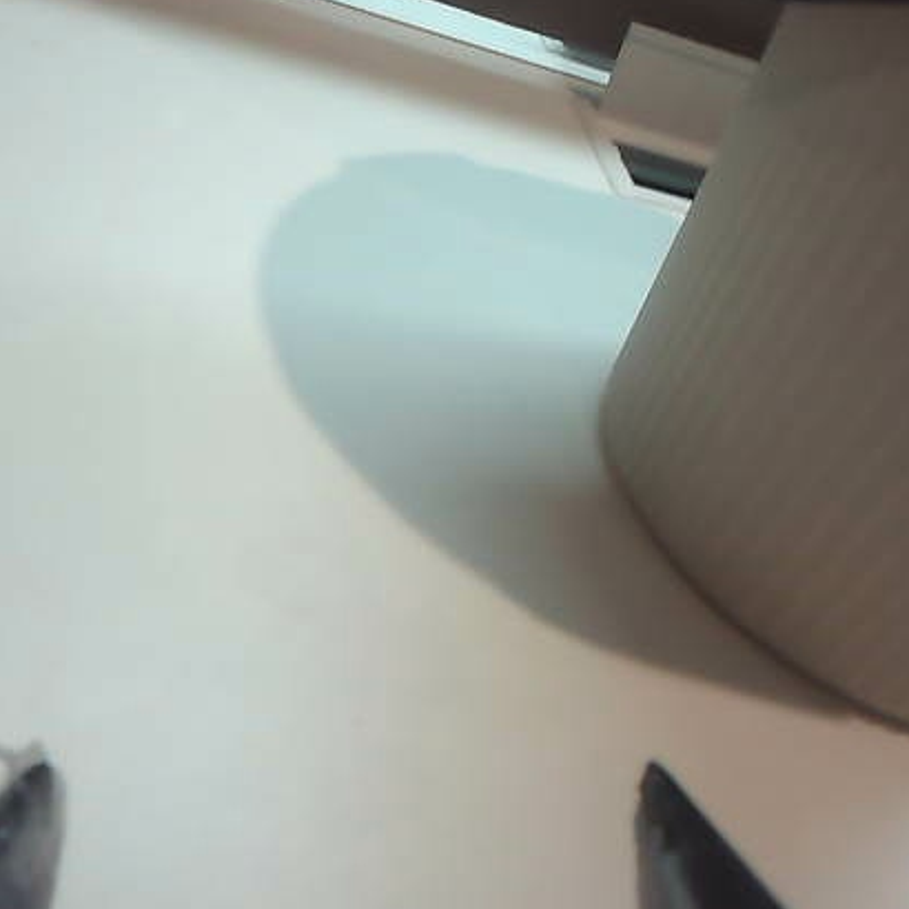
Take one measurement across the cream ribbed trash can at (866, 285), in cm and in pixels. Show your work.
Real size ≈ 19.1 cm
Opposite edges: (866, 5), (866, 706)
Size in pixels = 706 - 5 = 701 px
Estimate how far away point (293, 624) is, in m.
0.254
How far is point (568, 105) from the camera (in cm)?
60.6
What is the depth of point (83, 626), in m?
0.234
